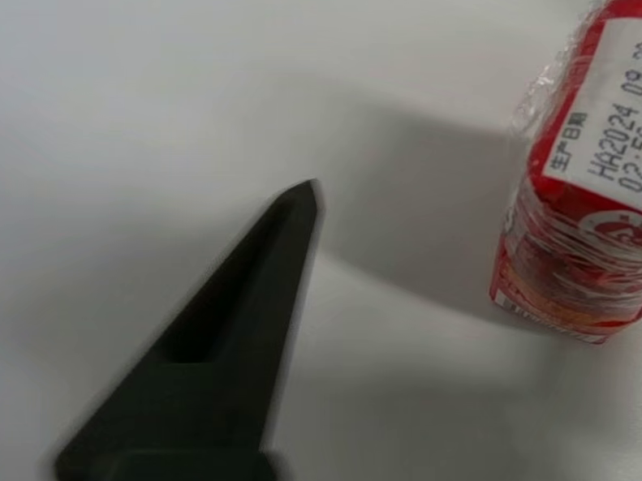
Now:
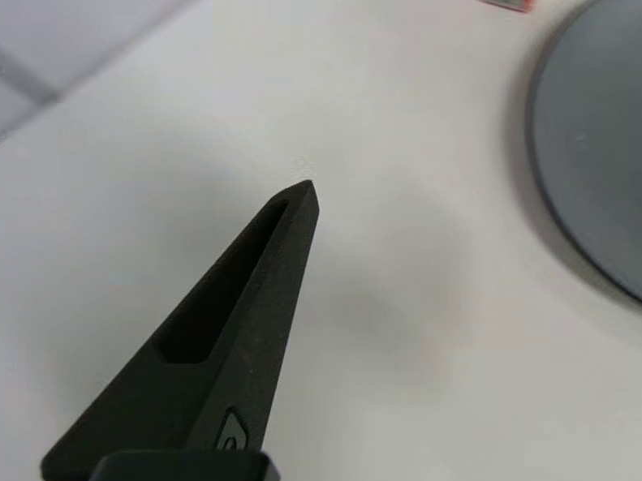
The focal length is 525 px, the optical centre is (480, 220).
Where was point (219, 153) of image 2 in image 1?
[39, 74]
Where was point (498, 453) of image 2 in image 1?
out of view
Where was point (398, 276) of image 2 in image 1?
[434, 178]
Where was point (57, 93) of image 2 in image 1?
out of view
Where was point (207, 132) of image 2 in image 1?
[3, 45]
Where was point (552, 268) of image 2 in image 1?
out of view
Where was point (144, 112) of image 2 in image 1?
out of view
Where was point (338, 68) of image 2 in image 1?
out of view
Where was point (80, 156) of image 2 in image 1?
out of view
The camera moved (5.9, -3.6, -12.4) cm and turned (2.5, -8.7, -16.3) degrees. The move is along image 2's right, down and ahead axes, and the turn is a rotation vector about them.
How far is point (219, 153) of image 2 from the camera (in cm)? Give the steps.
In image 1: (39, 74)
Lens distortion: small
Corrected for the turn = (39, 74) rotated by (-2.5, 8.7, 16.3) degrees = (211, 17)
Disparity in y = 17 - 153 = -136 px
Pixels from centre = 17 - 220 = -203 px
Depth = (focal length * move down - pixels from centre * move ahead) / disparity = (525 * (-3.6) - (-203) * (-12.4)) / (-136) = (-1890 - 2517.2) / (-136) = -4407.2 / (-136) = 32.4 cm
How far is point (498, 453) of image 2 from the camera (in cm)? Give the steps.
In image 1: out of view, so can't triangulate
Depth: about 25.2 cm
